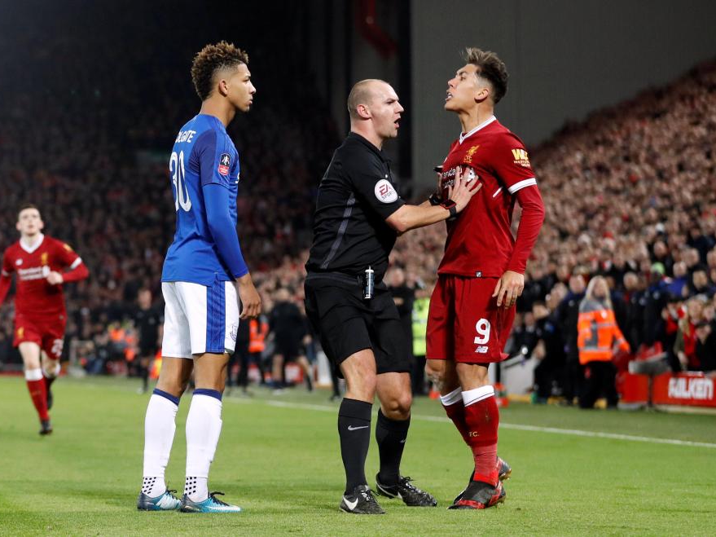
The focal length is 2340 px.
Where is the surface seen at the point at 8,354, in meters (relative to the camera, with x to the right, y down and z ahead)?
(-10.90, 2.67, 73.11)

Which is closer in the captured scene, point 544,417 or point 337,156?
point 337,156

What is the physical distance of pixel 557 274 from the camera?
40.0m

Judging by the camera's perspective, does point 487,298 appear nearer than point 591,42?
Yes

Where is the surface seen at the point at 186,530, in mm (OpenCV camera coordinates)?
(-785, 1198, 10707)

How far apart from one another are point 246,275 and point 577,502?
7.80 ft

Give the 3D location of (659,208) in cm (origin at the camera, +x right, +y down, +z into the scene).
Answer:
(558, -112, 4332)

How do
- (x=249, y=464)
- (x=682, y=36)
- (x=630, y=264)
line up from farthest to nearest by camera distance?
(x=682, y=36)
(x=630, y=264)
(x=249, y=464)

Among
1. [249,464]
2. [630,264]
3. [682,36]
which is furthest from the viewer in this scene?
[682,36]

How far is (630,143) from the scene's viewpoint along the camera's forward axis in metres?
54.4

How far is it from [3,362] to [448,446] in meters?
52.3

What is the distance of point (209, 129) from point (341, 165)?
2.48ft

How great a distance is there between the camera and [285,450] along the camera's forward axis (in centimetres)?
2096

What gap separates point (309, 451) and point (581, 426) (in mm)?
7278

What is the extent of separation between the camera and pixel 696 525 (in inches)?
445

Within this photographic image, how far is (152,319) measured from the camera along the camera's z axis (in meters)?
48.1

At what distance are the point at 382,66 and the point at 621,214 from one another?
3111 centimetres

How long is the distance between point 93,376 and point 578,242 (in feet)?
98.6

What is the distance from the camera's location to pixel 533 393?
129ft

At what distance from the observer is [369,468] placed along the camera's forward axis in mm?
17359

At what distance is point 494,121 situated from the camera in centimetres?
1335

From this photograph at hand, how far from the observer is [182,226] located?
12.5 m

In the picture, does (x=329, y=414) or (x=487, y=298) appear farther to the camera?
(x=329, y=414)
